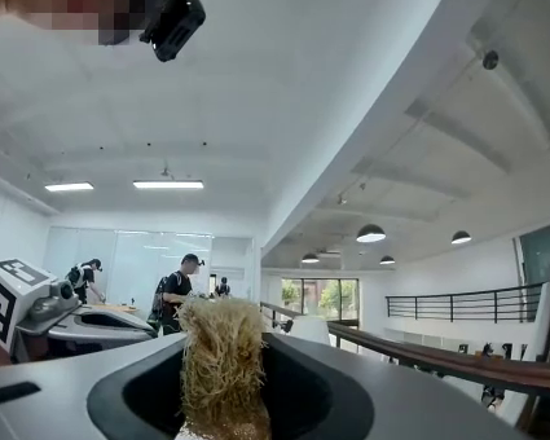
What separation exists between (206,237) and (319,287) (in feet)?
14.449

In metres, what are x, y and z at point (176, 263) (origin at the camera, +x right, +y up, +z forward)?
(-2.039, -0.895, 3.675)

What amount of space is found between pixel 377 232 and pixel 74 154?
20.414 ft

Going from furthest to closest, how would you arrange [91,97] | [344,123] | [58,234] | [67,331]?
[58,234], [91,97], [344,123], [67,331]

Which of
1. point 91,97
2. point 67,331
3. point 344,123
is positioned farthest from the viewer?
point 91,97

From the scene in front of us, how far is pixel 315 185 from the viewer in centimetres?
182.0

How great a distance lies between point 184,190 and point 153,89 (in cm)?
231.6

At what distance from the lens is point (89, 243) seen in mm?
3250

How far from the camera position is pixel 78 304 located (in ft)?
0.479

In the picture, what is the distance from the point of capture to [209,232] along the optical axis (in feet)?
13.017

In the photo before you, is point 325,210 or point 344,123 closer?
point 344,123

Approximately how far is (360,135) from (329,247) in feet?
19.774

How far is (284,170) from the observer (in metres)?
2.876

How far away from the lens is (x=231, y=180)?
4.284m

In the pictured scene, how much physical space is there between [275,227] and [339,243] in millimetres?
4343

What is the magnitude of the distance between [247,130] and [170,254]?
2903 millimetres

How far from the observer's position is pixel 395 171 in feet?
13.823

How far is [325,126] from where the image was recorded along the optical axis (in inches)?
62.70

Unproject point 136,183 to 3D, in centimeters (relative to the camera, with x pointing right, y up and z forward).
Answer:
(-221.1, 65.9, 268.2)

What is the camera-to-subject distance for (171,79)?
2.147 m

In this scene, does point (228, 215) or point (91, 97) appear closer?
point (91, 97)

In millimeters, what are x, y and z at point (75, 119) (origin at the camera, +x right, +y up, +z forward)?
(-3282, 1891, 2142)
